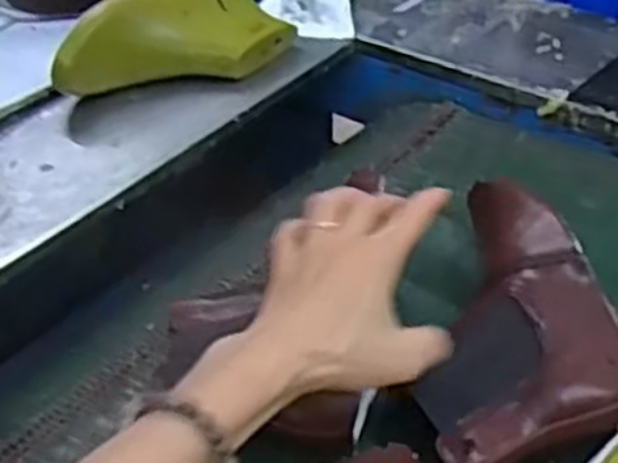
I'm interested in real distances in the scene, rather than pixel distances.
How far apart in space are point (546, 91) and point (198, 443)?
25.24 inches

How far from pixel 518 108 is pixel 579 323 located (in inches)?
15.51

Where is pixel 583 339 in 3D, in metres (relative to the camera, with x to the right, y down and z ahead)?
(0.174, 0.068, 0.597)

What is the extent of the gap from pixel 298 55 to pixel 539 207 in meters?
0.42

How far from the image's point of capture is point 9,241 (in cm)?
77.7

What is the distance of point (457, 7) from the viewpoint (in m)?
1.13

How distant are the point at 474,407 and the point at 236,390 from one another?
22.0cm

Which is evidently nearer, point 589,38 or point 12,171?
point 12,171

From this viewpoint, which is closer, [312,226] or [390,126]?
[312,226]

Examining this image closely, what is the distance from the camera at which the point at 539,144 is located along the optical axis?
36.29 inches

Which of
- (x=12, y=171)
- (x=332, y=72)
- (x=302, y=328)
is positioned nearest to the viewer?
(x=302, y=328)

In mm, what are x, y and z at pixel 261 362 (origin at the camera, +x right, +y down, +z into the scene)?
(-22, 62, 439)

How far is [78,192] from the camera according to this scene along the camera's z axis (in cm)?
83.1

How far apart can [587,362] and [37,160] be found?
0.53m

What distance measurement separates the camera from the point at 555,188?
0.87 meters

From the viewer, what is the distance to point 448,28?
1071 millimetres

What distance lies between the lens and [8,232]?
785 millimetres

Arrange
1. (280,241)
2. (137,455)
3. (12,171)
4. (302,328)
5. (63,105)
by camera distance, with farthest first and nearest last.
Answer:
(63,105) → (12,171) → (280,241) → (302,328) → (137,455)

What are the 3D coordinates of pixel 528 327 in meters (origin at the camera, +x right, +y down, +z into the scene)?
(0.141, 0.062, 0.605)

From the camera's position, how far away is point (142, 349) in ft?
2.33

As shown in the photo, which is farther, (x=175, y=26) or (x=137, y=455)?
(x=175, y=26)

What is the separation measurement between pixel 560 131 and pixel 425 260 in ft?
0.77

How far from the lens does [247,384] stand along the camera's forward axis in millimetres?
427
